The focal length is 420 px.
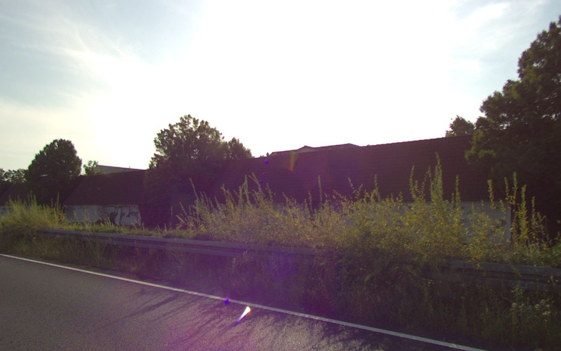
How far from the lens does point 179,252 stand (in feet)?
31.3

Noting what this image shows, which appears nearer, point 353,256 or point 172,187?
point 353,256

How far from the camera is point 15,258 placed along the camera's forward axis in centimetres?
1128

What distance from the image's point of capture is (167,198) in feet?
121

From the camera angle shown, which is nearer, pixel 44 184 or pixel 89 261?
pixel 89 261

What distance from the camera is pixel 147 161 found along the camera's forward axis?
39.7m

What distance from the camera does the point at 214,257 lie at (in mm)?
8994

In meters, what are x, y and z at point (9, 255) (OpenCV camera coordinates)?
(-8.27, 2.36, 12.00)

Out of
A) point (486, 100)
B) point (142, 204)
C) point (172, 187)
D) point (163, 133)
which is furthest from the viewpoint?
point (142, 204)

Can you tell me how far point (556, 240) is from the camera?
5.76 metres

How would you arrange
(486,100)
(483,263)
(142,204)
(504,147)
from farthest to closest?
(142,204) → (486,100) → (504,147) → (483,263)

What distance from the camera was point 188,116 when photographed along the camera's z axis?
131ft

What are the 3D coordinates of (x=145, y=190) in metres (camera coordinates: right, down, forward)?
(-12.83, 1.32, 38.50)

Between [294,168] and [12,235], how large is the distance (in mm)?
22135

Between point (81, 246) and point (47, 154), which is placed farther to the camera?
point (47, 154)

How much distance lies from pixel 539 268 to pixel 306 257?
11.2 ft

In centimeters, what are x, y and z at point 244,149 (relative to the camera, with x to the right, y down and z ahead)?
(-380, -262, 4315)

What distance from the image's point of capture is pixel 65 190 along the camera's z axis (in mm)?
56962

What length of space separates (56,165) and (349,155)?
145ft

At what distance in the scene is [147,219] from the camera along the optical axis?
4308 cm

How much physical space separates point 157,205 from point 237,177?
25.3ft

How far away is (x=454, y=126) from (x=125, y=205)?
3900 centimetres

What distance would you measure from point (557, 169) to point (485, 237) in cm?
1606
